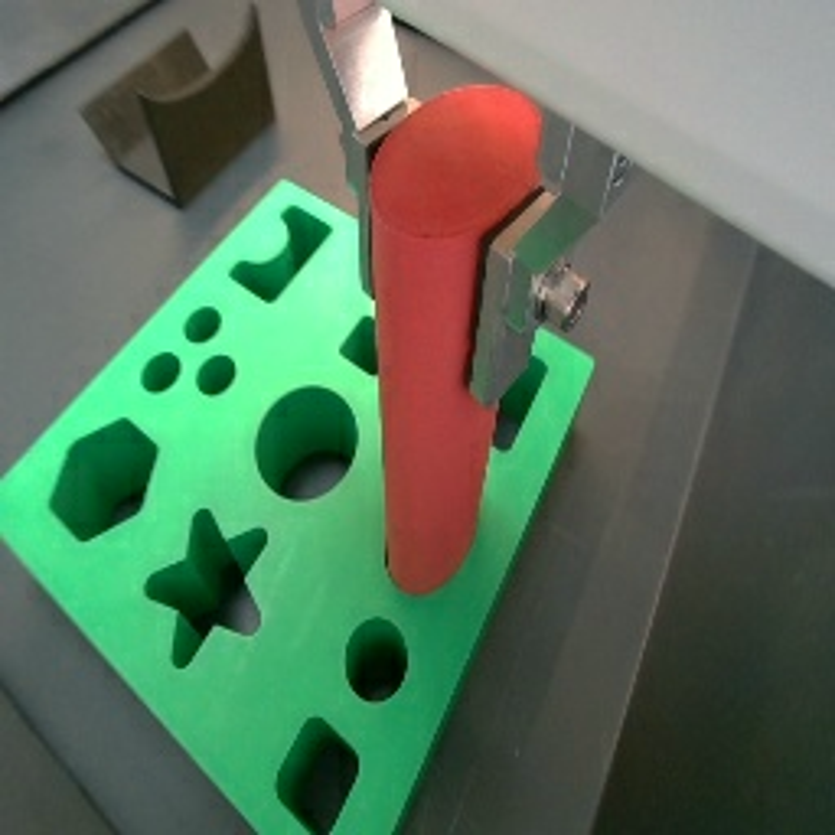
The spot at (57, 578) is 0.05 m above the table.
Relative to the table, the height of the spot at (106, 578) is 0.05 m.
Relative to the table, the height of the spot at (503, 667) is 0.00 m.
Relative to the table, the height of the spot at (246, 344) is 0.05 m.
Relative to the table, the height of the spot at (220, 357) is 0.05 m.
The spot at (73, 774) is 0.00 m above the table.
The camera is 0.27 m above the table.
